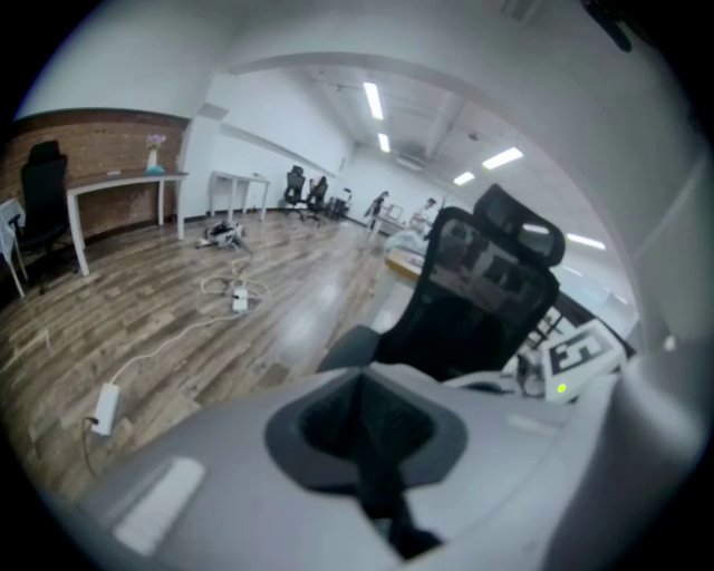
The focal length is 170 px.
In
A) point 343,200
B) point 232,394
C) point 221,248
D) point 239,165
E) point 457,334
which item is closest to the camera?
point 457,334

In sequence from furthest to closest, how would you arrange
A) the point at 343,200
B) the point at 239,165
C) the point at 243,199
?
the point at 343,200, the point at 243,199, the point at 239,165

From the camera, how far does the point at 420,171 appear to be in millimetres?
4939

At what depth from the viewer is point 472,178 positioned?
4279 millimetres

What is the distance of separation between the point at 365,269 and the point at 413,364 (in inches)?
79.19

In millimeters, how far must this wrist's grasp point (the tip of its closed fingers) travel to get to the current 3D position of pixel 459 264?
486

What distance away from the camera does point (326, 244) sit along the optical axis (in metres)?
2.81

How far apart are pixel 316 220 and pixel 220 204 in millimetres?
2160

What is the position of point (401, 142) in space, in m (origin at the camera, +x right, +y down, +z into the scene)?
(1.385, -4.744, 4.349)

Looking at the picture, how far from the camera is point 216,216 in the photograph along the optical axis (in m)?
2.12

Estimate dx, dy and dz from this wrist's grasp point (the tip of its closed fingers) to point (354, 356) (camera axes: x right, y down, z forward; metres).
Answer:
(-0.016, 0.084, 0.209)

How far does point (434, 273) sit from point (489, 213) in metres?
0.26

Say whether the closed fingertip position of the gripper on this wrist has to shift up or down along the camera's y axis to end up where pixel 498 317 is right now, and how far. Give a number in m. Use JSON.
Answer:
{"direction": "down", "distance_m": 0.043}

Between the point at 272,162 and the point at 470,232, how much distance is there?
3882mm

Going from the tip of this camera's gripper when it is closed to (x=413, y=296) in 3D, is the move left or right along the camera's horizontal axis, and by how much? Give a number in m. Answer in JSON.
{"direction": "right", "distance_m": 0.162}

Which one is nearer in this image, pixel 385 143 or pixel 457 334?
pixel 457 334

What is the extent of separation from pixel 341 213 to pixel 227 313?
533.2 cm

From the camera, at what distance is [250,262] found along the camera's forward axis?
5.057 ft

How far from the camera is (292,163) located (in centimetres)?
322.0

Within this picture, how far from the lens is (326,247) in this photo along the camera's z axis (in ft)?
8.93

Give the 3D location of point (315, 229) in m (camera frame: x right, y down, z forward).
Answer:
(-0.939, -1.270, 3.458)

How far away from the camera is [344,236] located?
374.5 centimetres

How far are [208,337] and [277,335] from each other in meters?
0.42

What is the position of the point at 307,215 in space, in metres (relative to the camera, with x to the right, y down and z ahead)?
(-1.280, -1.804, 3.910)

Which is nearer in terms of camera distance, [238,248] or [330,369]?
[330,369]

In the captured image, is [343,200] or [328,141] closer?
[328,141]

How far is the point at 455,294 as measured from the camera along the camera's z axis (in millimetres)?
477
